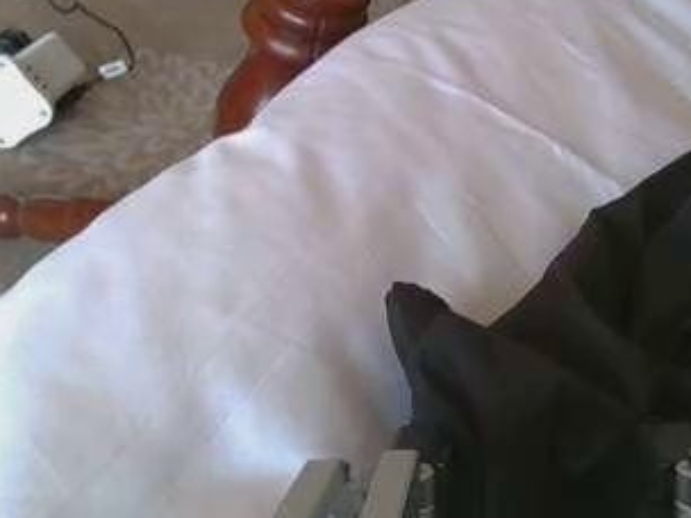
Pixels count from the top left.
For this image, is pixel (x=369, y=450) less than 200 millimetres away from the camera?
no

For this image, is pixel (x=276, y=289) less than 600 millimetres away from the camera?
yes

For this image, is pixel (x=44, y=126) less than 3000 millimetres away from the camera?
yes

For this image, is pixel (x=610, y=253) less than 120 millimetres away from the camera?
no

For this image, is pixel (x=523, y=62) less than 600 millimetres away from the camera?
yes

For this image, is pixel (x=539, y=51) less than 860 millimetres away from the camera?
yes

